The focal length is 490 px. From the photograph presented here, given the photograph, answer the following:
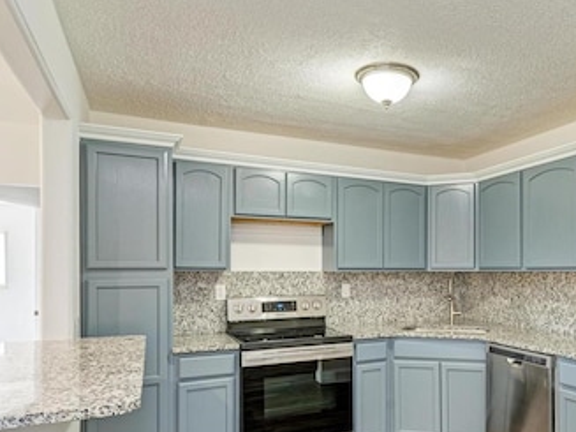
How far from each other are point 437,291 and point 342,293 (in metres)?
0.98

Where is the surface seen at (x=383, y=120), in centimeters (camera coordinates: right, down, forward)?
(72, -69, 367)

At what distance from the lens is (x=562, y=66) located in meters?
2.55

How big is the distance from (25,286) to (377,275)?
3.54 m

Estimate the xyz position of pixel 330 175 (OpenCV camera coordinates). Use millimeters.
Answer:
(358, -304, 3934)

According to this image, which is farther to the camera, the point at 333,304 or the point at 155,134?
the point at 333,304

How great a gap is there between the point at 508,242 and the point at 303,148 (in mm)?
1855

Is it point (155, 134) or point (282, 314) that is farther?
point (282, 314)

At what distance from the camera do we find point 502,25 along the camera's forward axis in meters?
2.20

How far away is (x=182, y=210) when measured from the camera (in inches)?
140

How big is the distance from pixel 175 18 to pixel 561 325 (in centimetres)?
310

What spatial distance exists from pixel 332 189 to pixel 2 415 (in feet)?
9.68

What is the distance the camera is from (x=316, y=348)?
11.3 ft

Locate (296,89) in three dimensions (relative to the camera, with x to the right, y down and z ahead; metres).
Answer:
(0.09, -0.75, 3.17)

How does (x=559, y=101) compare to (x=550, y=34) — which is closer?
(x=550, y=34)

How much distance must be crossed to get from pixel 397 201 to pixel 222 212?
1.42m

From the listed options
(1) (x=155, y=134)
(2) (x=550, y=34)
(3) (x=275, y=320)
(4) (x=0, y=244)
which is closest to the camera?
(2) (x=550, y=34)

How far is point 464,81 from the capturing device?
286 cm

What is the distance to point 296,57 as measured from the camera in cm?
273

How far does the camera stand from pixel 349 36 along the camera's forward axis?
2449 millimetres

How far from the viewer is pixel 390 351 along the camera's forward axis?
3662 mm

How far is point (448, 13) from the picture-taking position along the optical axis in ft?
7.07

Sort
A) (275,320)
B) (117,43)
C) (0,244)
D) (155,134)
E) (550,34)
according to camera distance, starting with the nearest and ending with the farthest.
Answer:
(550,34)
(117,43)
(155,134)
(275,320)
(0,244)
